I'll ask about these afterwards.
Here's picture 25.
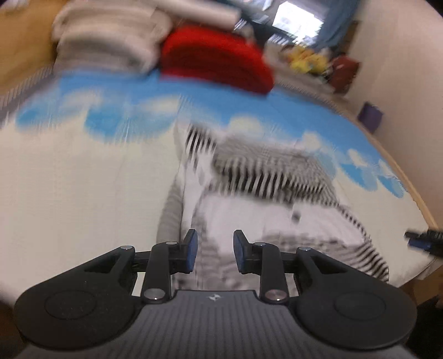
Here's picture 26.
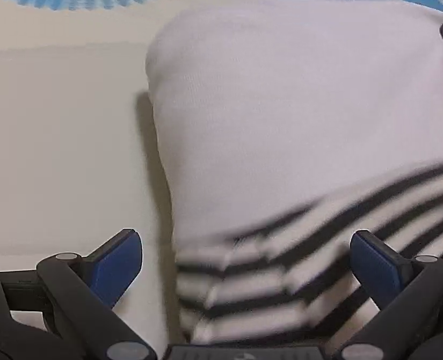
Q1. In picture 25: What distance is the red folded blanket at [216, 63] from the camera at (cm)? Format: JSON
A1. {"value_cm": 82.4}

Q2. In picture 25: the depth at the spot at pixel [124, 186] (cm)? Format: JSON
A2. {"value_cm": 36.7}

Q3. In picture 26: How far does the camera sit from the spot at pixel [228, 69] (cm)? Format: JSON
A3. {"value_cm": 18.9}

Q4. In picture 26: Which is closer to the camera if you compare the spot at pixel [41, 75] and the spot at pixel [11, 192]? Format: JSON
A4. {"value": "spot at pixel [11, 192]"}

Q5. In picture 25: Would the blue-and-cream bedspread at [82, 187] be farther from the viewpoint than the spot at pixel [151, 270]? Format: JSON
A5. {"value": true}

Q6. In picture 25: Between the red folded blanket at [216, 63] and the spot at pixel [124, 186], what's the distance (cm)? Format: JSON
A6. {"value_cm": 74.2}

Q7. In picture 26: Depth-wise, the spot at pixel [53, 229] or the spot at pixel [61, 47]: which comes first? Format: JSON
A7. {"value": "spot at pixel [53, 229]"}

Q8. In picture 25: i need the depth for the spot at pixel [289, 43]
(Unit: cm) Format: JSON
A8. {"value_cm": 168.5}

